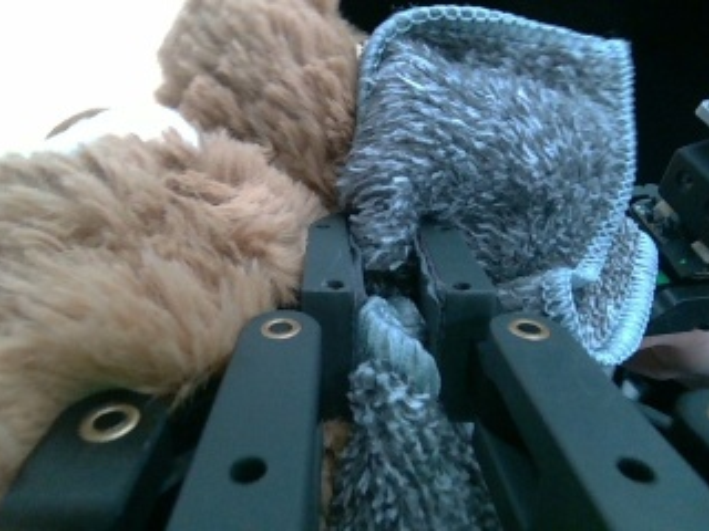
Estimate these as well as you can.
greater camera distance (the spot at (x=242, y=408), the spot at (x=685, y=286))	spot at (x=685, y=286)
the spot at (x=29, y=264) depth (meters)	0.07
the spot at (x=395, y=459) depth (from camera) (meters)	0.08
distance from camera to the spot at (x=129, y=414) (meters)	0.06
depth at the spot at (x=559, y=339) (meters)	0.08
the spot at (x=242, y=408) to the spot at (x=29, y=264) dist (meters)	0.04
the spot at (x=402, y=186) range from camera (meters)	0.10
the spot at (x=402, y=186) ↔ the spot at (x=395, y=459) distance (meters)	0.06
